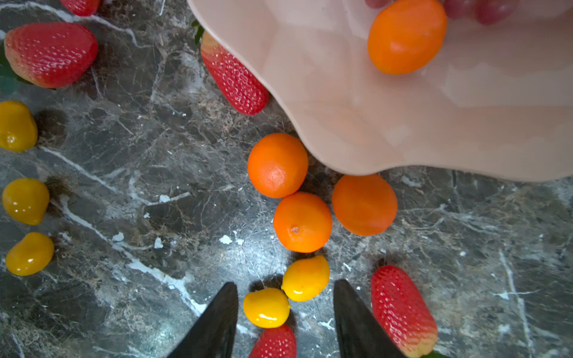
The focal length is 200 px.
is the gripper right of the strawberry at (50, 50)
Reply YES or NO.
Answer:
YES
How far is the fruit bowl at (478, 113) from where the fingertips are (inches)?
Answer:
5.7 inches
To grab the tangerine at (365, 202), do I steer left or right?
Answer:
right
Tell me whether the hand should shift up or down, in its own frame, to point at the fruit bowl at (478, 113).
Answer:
up
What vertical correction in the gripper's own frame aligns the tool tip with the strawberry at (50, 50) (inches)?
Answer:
3.9 inches up
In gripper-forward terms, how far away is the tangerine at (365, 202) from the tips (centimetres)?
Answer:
4.7 centimetres
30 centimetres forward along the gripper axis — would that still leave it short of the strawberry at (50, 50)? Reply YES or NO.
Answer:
NO
